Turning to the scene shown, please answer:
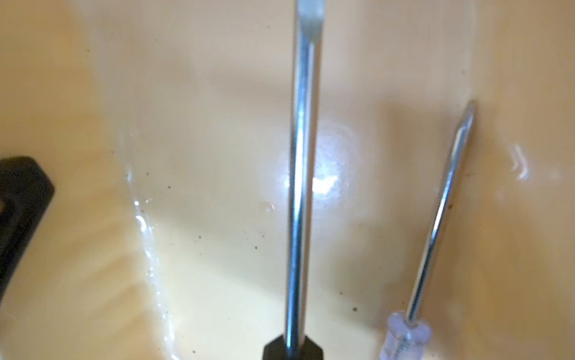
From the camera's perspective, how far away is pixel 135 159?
0.15 metres

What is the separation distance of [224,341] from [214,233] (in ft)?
0.17

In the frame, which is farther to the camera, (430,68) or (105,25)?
(105,25)

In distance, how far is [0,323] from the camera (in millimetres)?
114

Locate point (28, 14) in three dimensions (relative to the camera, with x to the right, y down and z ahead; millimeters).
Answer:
(-88, -52, 115)

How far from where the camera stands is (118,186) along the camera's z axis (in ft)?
0.48

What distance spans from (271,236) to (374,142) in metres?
0.05

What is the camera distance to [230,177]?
135mm

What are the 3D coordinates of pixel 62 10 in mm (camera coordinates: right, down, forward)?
(-81, -56, 121)

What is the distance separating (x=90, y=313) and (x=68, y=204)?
1.78 inches

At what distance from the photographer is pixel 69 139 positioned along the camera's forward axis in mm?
128

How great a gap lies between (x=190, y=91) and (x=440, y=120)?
0.09m

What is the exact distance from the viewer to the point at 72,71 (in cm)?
12.6

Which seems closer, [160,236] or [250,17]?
[250,17]

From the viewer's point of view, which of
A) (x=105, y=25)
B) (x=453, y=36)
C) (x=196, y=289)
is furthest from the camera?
(x=196, y=289)

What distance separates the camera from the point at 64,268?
0.13m

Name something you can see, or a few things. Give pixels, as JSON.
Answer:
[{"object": "screwdriver", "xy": [304, 140]}]

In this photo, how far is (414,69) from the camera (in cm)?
10.1
